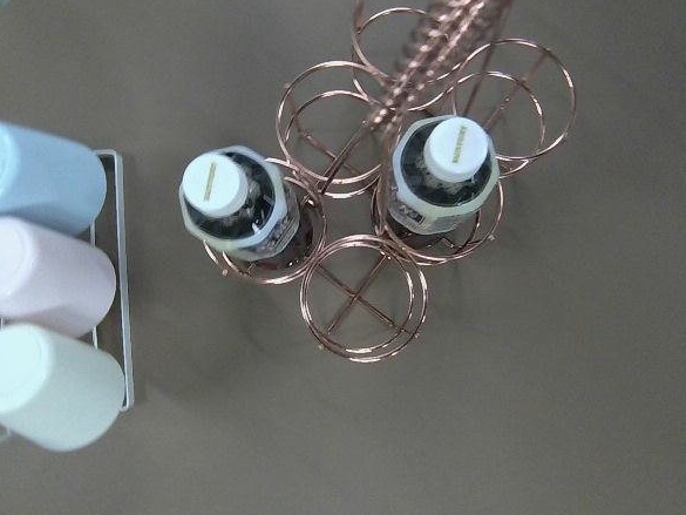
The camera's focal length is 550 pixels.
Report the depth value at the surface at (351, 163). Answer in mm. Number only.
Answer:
495
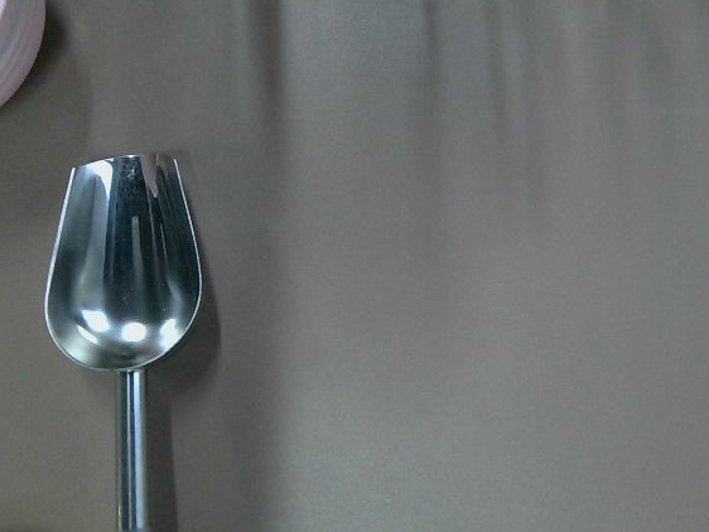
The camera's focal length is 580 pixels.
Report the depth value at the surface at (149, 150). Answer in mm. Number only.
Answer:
406
